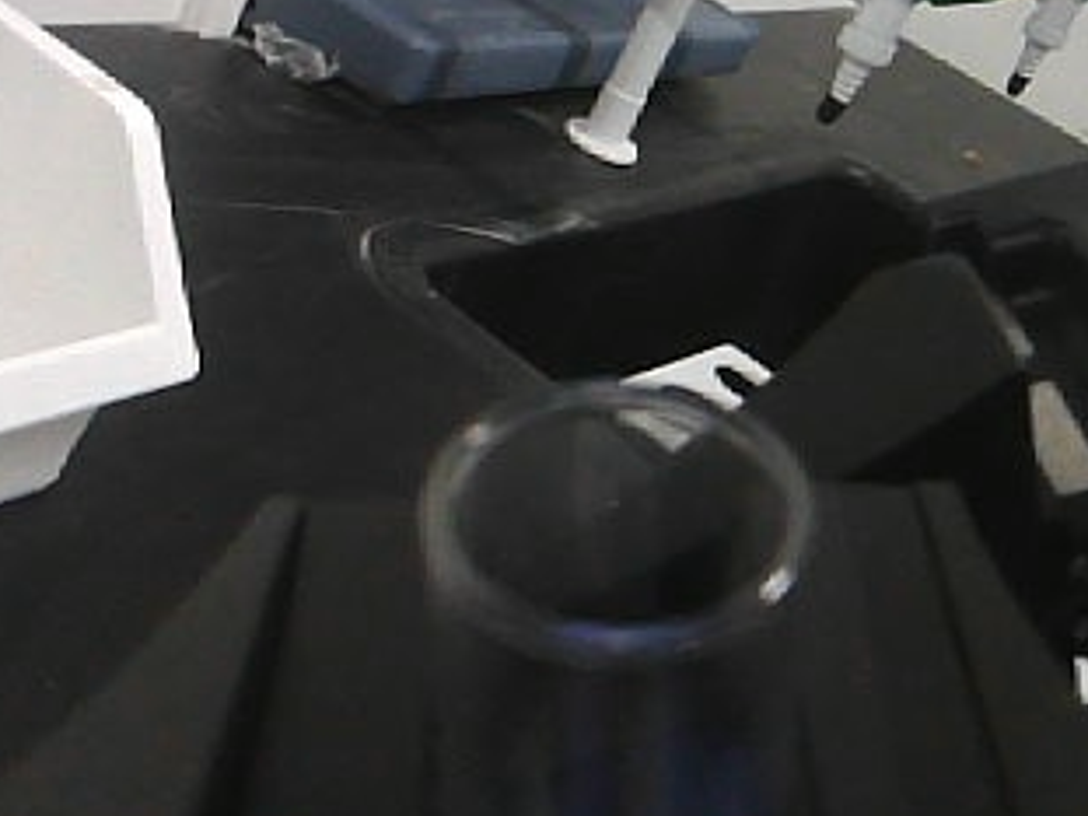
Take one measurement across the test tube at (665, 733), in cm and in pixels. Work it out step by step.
Physical size ≈ 1.7 cm
Opposite edges: (442, 733), (792, 733)
Size in pixels = 792 − 442 = 350 px
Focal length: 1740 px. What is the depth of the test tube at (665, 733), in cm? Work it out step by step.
Depth = focal length × physical size ÷ size in pixels = 1740 × 1.7 ÷ 350 = 8.5 cm
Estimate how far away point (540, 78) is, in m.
0.949
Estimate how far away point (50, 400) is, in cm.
44.9
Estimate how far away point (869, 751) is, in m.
0.087
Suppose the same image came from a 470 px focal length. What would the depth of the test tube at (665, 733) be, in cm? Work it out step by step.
Depth = focal length × physical size ÷ size in pixels = 470 × 1.7 ÷ 350 = 2.3 cm
